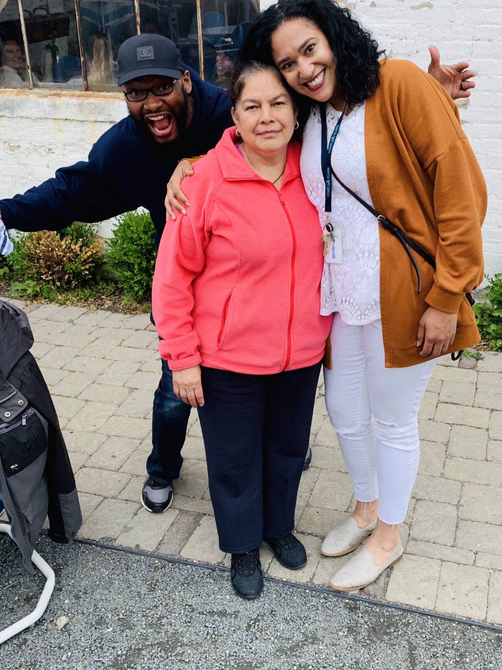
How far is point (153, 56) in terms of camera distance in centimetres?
229

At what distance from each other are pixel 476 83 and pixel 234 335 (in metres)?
2.82

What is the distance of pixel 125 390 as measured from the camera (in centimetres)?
413

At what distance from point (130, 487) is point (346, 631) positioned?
4.16 ft

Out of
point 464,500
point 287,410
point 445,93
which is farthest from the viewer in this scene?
point 464,500

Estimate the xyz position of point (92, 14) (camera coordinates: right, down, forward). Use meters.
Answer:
(-1.16, -2.36, 5.19)

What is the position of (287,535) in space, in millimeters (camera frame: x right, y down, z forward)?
(147, 788, 2795)

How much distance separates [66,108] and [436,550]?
412 cm

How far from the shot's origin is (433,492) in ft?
10.4

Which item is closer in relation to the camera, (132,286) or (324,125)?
(324,125)

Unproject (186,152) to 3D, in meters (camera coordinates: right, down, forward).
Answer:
(-0.24, -0.67, 2.59)

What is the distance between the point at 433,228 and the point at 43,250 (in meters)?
3.94

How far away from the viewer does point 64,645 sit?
252cm

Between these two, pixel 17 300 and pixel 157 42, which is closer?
pixel 157 42

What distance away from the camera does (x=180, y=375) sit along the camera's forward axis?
2290mm

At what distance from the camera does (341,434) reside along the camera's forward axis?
2623 mm

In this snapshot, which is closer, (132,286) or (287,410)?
(287,410)

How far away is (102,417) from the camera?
3.88m

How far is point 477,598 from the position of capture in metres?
2.59

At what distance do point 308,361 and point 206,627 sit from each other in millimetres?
1040

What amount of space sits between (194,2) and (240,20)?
0.35 m

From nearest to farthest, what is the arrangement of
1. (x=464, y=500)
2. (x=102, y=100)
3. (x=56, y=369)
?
(x=464, y=500), (x=56, y=369), (x=102, y=100)

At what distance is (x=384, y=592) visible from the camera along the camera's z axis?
265cm
